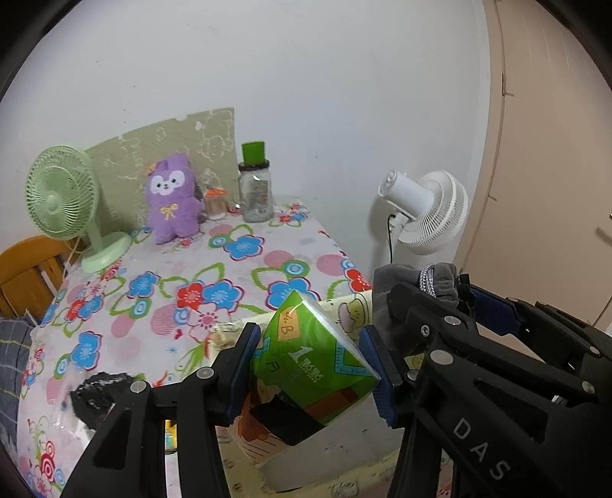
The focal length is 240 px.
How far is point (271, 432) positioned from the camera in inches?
3.28

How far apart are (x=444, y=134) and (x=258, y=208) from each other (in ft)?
2.54

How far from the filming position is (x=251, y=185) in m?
0.49

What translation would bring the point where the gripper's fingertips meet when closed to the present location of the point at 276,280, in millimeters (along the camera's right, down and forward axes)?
(-52, -15, 249)

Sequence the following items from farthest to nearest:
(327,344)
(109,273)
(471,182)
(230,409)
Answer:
1. (471,182)
2. (109,273)
3. (327,344)
4. (230,409)

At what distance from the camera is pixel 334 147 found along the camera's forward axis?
631 mm

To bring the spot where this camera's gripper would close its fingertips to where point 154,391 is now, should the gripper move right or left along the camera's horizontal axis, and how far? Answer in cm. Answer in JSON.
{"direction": "left", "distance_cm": 5.7}

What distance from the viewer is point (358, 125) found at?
607mm

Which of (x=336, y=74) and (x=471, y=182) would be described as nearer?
(x=336, y=74)

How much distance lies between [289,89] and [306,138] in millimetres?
154

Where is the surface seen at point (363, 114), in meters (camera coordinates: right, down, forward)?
(0.166, -0.462, 0.589)

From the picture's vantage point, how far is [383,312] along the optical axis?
0.14 meters

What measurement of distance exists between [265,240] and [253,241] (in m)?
0.02

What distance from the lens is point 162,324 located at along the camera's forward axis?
297mm

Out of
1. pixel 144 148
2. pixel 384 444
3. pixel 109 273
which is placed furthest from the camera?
pixel 144 148

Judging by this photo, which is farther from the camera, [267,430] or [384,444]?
[384,444]

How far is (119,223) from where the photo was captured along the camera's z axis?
20.44 inches

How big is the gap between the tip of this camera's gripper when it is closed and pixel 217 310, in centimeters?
23.8

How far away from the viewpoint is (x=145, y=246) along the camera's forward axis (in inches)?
18.70

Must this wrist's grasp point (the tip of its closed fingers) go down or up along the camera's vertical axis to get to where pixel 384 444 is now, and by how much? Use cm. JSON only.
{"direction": "down", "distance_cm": 13.5}

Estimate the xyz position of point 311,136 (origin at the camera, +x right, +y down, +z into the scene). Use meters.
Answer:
(0.007, -0.370, 0.592)

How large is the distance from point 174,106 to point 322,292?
571mm

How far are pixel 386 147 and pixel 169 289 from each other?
0.74 m

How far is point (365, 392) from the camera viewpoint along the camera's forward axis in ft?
0.26

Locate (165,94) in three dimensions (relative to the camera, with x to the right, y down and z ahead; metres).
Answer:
(-0.356, -0.432, 0.384)

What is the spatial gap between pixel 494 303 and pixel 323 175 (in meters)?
0.65

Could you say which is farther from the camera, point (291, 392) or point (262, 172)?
point (262, 172)
